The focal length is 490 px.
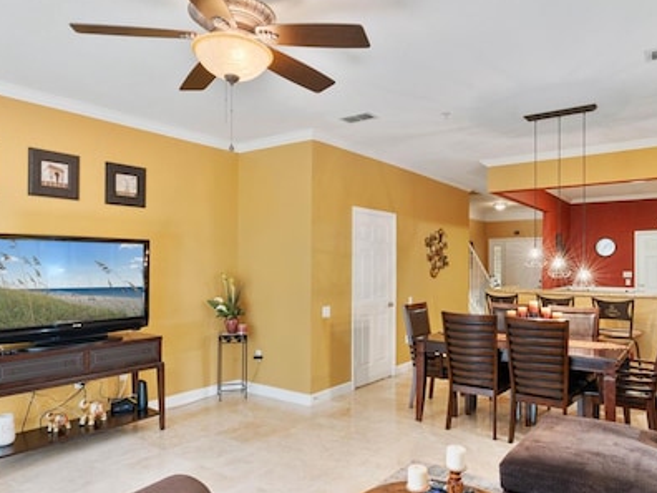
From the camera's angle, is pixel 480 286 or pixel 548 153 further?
pixel 480 286

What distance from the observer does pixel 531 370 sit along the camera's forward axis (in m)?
3.69

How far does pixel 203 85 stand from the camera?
305 cm

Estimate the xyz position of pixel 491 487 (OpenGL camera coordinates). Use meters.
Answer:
(1.03, -1.51, -2.96)

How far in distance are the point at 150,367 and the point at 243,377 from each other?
1.47 m

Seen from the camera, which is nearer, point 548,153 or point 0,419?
point 0,419

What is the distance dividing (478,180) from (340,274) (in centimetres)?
317

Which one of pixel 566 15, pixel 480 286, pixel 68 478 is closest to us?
pixel 566 15

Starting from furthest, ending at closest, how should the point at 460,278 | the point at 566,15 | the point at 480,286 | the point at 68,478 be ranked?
the point at 480,286, the point at 460,278, the point at 68,478, the point at 566,15

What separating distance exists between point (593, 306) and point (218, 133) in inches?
177

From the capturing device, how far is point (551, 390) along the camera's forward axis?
11.8ft

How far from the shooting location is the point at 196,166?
5282 mm

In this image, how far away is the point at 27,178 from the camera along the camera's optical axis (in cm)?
407

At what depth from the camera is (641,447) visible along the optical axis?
2.31 m

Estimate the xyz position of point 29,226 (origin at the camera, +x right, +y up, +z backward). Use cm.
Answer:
(-237, 15, -407)

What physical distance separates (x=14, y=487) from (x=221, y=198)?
10.5 ft

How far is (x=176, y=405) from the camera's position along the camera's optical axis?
16.2ft

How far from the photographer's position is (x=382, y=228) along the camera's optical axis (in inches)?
239

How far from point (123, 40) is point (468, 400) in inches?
159

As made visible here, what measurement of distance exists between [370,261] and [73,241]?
10.3ft

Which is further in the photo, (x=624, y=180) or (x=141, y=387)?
(x=624, y=180)

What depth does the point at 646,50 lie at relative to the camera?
305 cm

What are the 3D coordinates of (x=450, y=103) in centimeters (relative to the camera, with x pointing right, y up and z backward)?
(104, 120, -412)
